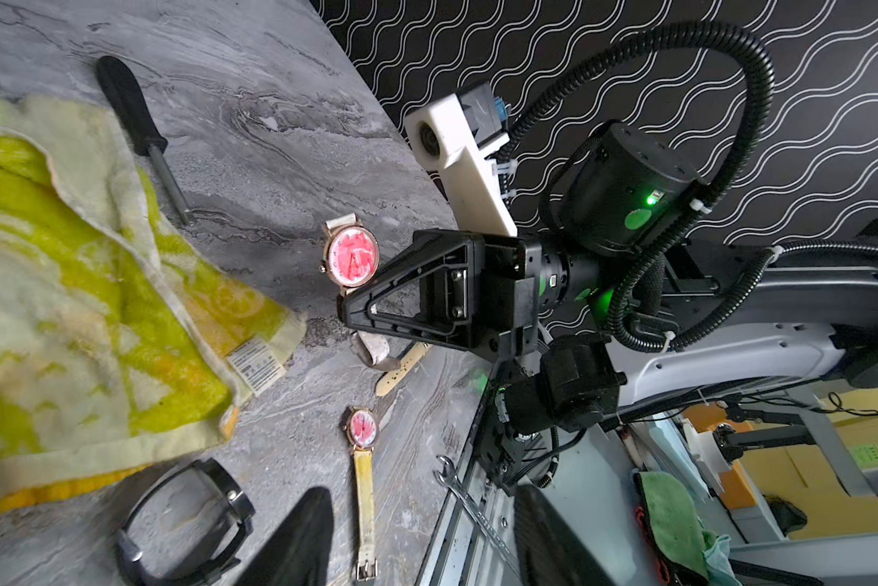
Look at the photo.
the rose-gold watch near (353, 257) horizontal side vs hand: left
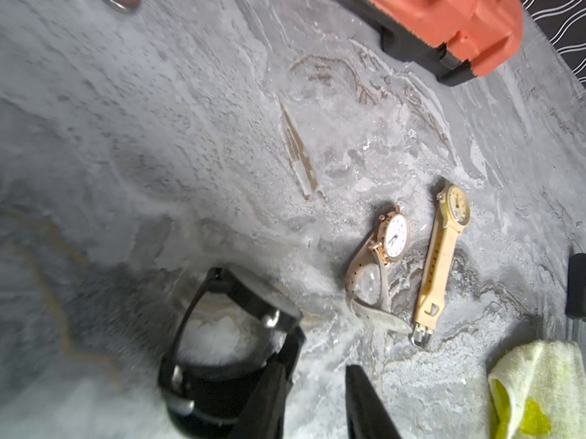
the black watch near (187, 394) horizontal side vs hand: left
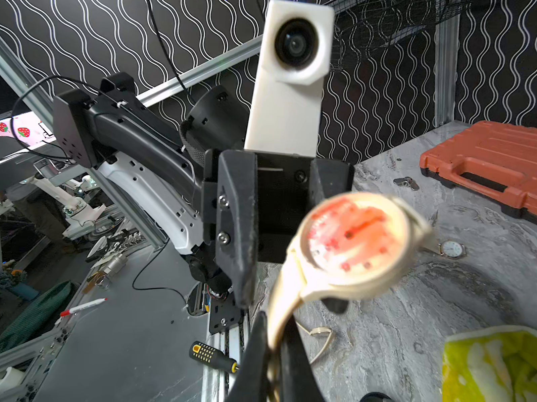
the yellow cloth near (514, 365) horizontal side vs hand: right
